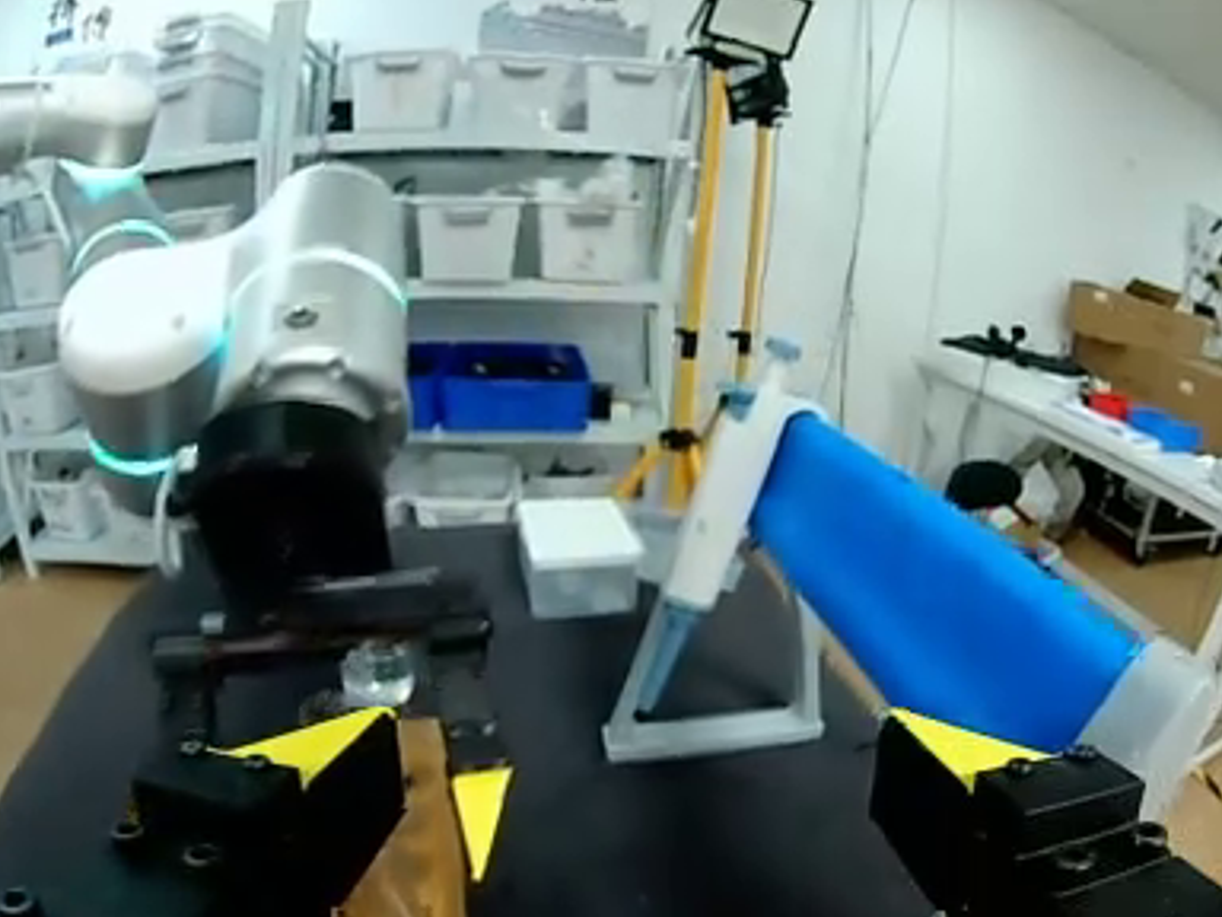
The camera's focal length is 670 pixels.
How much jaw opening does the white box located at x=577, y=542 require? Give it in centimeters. 10.8 centimeters.
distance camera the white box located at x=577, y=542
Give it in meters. 0.629 meters.
